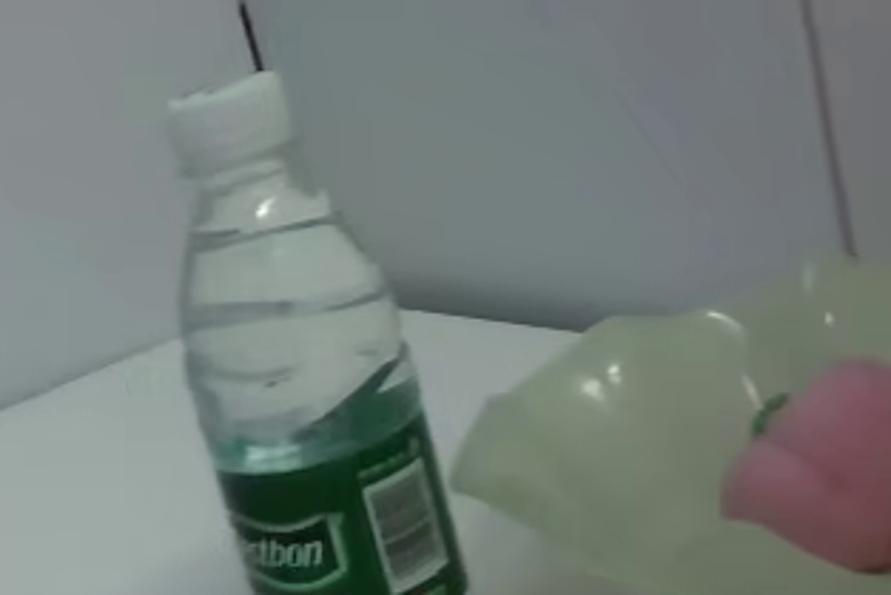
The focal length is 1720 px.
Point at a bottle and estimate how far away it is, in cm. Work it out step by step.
Position in the image: (323, 488)
Opposite edges: (206, 439), (416, 376)
Span in the image = √((416 - 206)² + (439 - 376)²) = 219 px
Actual span ≈ 5.8 cm
Distance from the camera = focal length · actual span / span in the image = 1720 · 5.8 / 219 = 45.6 cm
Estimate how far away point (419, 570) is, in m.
0.456
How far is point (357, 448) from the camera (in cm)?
44.3
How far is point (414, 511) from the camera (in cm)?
45.3
